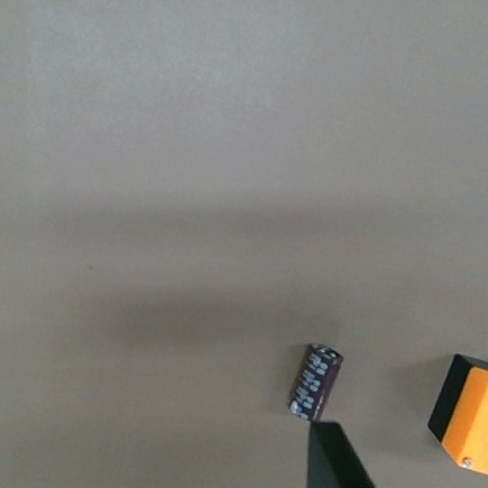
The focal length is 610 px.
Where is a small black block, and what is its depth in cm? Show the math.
Position in the image: (318, 381)
Edges: (301, 418), (327, 346)
Span in pixels = √((327 − 301)² + (418 − 346)²) = 77 px
Actual span ≈ 6.7 cm
Distance = focal length × actual span ÷ span in pixels = 610 × 6.7 ÷ 77 = 53.1 cm
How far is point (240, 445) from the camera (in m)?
0.559
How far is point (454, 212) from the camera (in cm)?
52.2
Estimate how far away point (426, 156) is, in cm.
51.5
